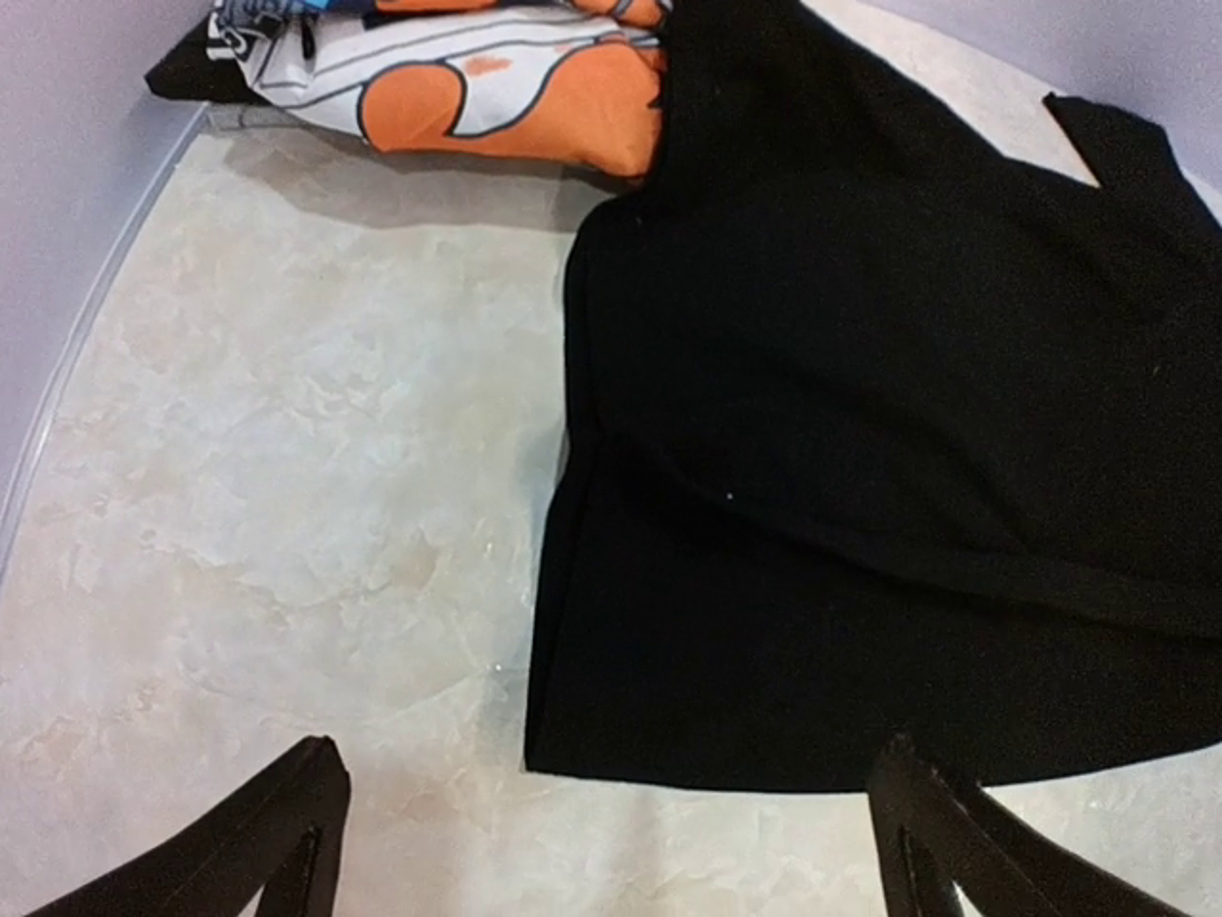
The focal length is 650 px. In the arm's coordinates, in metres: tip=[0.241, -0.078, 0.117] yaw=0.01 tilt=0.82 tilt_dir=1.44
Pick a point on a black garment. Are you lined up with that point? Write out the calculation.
Black garment: pixel (892, 482)
Spot straight below the gripper: (554, 736)
Gap right in the image ≈ 0.133 m
Gap up in the image ≈ 0.093 m
Image right, in the arm's axes = (cos(yaw), sin(yaw)) = (cos(0.01), sin(0.01)) = (1.000, 0.010)
Image up, in the arm's axes = (-sin(yaw), cos(yaw)) = (-0.010, 1.000)
Move = gap right × image right + gap up × image up = 0.133 × (1.000, 0.010) + 0.093 × (-0.010, 1.000) = (0.132, 0.094) m
New position = tip + move = (0.241, -0.078) + (0.132, 0.094) = (0.373, 0.016) m
Length of the move = √(0.132² + 0.094²) = 0.162 m
Lined up (within 0.02 m)? 0.162 ≥ 0.02, so no
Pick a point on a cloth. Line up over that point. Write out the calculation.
Cloth: pixel (558, 85)
Spot straight below the gripper: (554, 736)
Gap right in the image ≈ -0.012 m
Gap up in the image ≈ 0.224 m
Image right, in the arm's axes = (cos(yaw), sin(yaw)) = (cos(0.01), sin(0.01)) = (1.000, 0.010)
Image up, in the arm's axes = (-sin(yaw), cos(yaw)) = (-0.010, 1.000)
Move = gap right × image right + gap up × image up = -0.012 × (1.000, 0.010) + 0.224 × (-0.010, 1.000) = (-0.014, 0.224) m
New position = tip + move = (0.241, -0.078) + (-0.014, 0.224) = (0.227, 0.146) m
Length of the move = √((-0.014)² + 0.224²) = 0.224 m
Lined up before moving (within 0.02 m)? 0.224 ≥ 0.02, so no
